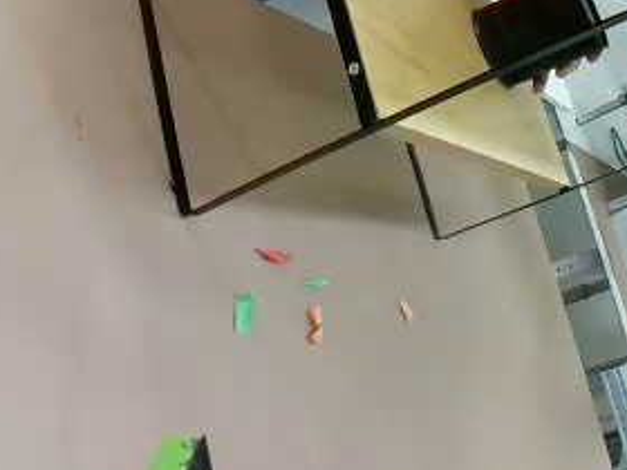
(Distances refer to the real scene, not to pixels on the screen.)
Operator: How far is the spot at pixel (348,468) located from the spot at pixel (173,59)? No need to be exact. Reply in plain English.
Robot: As the crow flies, the spot at pixel (348,468) to the spot at pixel (173,59) is 13 inches.
Operator: What is the distance between the camera and the spot at pixel (348,468)? No need to be exact. Reply in plain English.
Robot: Relative to the camera, the spot at pixel (348,468) sits at a depth of 23 inches.
Operator: How far is the spot at pixel (540,173) from me, looking through this camera? No need to be exact. Reply in plain English.
Robot: By my estimate, the spot at pixel (540,173) is 28 inches from the camera.
Operator: Give me the depth of the spot at pixel (453,209). No need to be exact. Reply in plain English.
Robot: Seen from the camera, the spot at pixel (453,209) lies at a depth of 37 inches.
